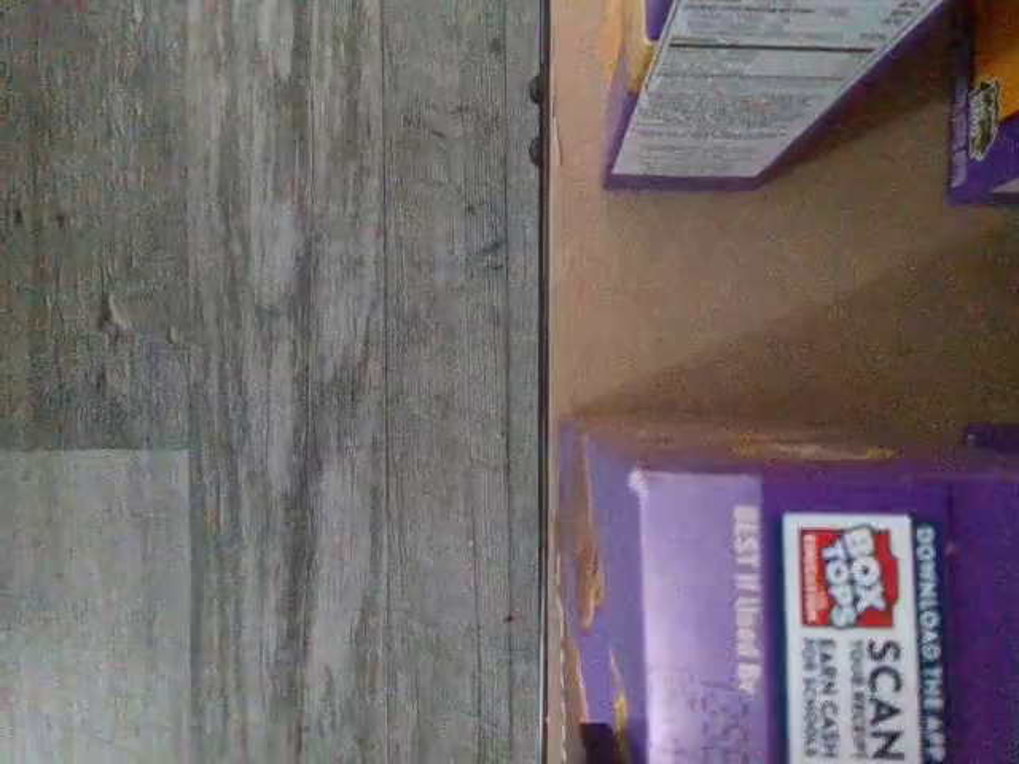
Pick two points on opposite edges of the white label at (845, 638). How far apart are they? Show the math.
True span ≈ 1.3 cm
Edge pixels: (787, 640), (916, 637)
Apparent span = sqrt((916 - 787)^2 + (640 - 637)^2) = 129 px
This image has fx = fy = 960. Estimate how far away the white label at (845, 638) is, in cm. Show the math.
Depth = focal length * true span / apparent span = 960 * 1.3 / 129 = 9.7 cm
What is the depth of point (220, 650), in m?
0.38
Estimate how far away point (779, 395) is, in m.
0.30
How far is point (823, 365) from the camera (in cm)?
30.0
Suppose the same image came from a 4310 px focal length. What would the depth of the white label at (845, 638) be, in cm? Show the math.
Depth = focal length * true span / apparent span = 4310 * 1.3 / 129 = 43.4 cm
